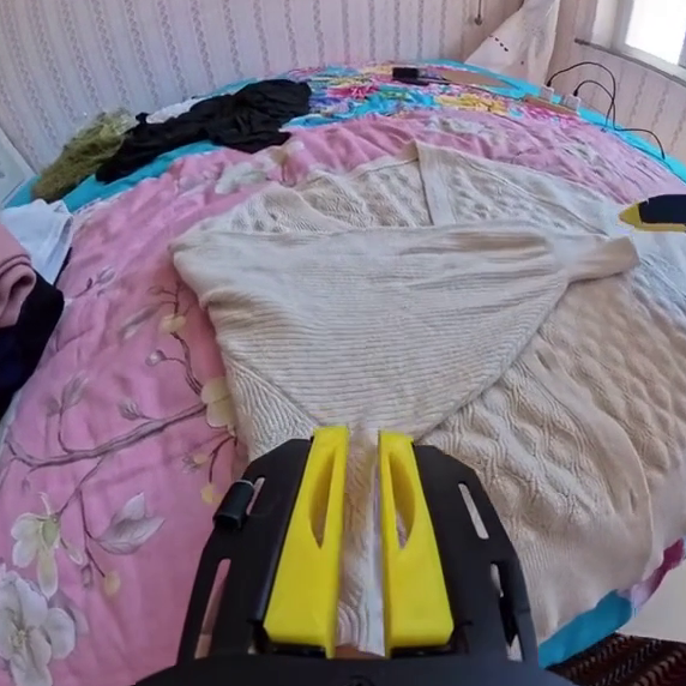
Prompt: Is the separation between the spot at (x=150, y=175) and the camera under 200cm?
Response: yes

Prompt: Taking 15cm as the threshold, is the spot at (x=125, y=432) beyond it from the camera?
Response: yes

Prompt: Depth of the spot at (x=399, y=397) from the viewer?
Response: Somewhere near 23.1cm.

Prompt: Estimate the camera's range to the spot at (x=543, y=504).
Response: The depth is 17.6cm.

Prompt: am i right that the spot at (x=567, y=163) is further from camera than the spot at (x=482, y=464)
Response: yes

